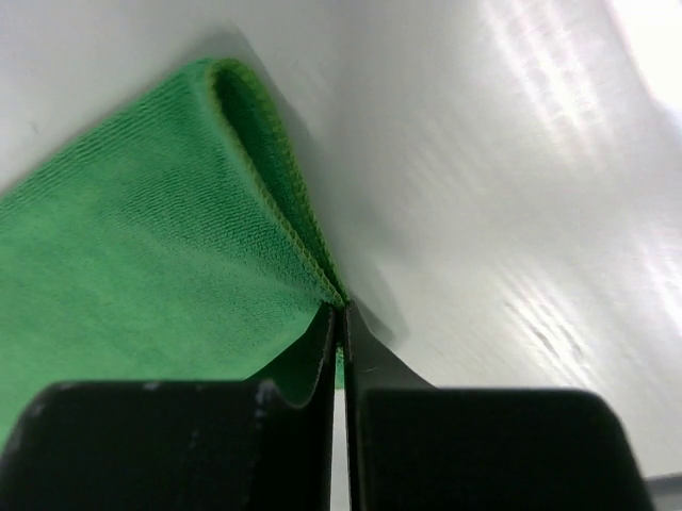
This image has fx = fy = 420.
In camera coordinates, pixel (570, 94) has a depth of 11.2 centimetres.
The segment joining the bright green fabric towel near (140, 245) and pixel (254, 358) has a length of 6.9 centimetres.
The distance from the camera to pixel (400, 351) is 19.5 centimetres.
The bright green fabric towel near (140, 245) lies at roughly 15.7 centimetres from the camera.
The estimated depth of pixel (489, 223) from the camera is 14.5 centimetres.
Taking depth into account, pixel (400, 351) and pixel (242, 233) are 9.4 centimetres apart.
